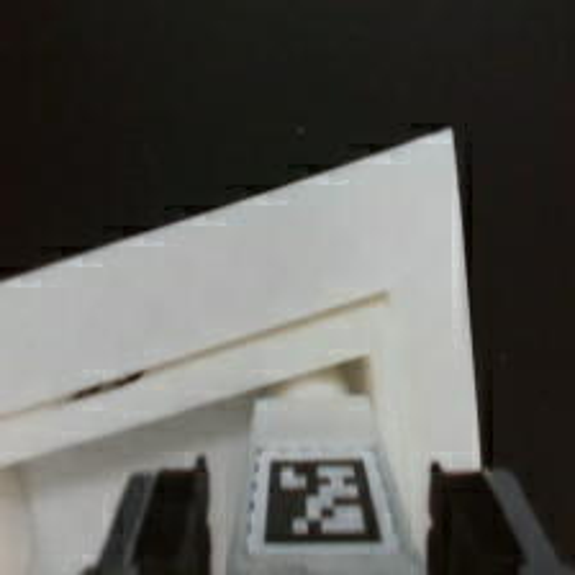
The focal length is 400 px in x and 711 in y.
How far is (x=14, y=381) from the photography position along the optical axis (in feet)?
0.360

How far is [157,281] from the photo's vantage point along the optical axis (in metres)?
0.106

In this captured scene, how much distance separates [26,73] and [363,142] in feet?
0.358

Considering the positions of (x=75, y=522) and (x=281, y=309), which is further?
(x=75, y=522)

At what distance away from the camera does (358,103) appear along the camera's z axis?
13.1cm

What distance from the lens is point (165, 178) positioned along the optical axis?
133 mm

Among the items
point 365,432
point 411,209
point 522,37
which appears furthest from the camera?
point 522,37

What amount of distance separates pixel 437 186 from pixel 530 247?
51 millimetres

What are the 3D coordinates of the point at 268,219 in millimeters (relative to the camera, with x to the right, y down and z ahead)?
(-6, -9, 105)

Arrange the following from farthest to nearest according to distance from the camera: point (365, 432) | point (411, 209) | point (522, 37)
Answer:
point (522, 37), point (411, 209), point (365, 432)

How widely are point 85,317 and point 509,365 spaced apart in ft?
0.431

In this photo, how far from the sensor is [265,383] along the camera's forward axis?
109mm

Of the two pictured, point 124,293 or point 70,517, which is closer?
point 124,293

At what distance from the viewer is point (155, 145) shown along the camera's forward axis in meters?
0.132

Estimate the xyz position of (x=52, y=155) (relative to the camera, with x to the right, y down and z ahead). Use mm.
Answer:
(-78, -23, 133)

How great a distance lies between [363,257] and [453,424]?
3.5 cm

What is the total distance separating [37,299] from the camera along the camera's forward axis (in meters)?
0.107

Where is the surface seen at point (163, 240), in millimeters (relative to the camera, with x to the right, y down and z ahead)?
(-33, -6, 105)

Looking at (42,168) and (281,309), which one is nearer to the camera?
(281,309)

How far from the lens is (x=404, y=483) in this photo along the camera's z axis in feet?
0.362

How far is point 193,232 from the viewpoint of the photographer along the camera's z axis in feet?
0.345

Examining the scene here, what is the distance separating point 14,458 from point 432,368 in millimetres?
115
